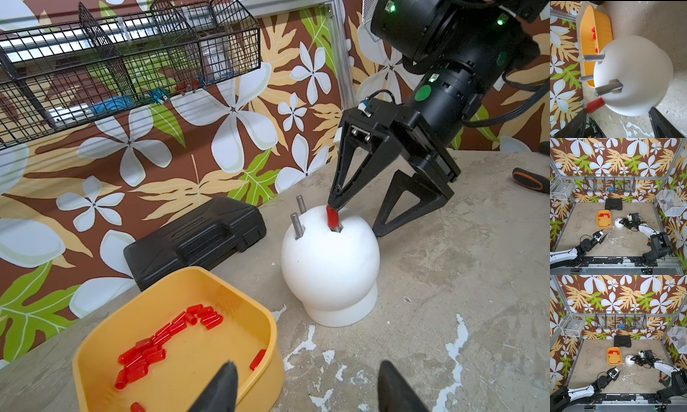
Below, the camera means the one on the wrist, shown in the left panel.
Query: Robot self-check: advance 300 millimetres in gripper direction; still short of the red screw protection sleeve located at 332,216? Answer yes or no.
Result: No.
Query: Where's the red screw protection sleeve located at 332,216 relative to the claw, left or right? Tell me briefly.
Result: Right!
